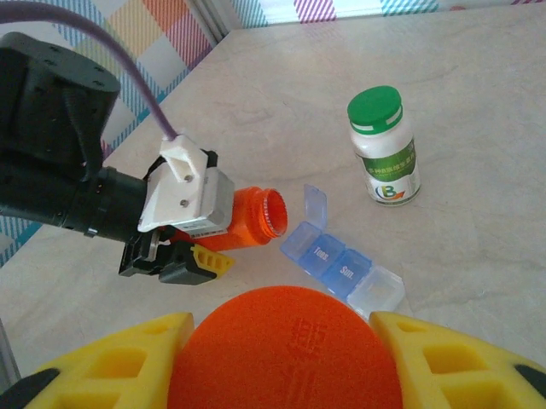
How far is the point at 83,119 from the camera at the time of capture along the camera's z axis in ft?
0.69

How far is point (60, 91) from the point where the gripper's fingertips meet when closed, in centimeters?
19.5

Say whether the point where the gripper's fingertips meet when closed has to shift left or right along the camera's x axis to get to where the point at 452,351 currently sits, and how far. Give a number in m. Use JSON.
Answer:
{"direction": "right", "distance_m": 0.036}

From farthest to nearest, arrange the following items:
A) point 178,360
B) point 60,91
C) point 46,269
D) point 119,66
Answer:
1. point 119,66
2. point 46,269
3. point 60,91
4. point 178,360

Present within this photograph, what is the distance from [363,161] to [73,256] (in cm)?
45.5

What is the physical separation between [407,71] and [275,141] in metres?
0.19

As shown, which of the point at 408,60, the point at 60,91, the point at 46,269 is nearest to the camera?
the point at 60,91

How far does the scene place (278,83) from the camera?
0.55 meters

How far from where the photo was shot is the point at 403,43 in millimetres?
462

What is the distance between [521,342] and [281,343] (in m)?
0.23

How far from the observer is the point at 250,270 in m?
0.35

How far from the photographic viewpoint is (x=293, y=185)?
0.40 m

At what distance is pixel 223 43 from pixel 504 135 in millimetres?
622

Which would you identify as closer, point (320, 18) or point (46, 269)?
point (46, 269)

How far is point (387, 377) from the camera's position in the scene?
0.06 m

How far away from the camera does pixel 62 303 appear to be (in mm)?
451

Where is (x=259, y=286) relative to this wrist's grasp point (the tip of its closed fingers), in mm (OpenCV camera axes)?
(-11, 45, 240)

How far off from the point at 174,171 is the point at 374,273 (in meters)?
0.18

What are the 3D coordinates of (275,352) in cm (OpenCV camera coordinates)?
(0.1, 3.1, 6.9)

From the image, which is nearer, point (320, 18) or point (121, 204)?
point (121, 204)

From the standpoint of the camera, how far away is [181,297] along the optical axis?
36.8cm

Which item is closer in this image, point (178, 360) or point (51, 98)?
point (178, 360)

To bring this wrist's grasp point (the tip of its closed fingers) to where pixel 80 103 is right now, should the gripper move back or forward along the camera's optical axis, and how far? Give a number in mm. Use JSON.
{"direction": "forward", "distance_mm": 112}

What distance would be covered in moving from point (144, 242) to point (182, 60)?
65.4 centimetres

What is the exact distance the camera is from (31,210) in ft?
0.76

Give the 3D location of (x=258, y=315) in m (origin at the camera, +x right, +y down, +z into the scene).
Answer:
(-0.002, 0.024, 0.074)

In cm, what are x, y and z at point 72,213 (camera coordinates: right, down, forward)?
(-14.5, 0.6, 24.5)
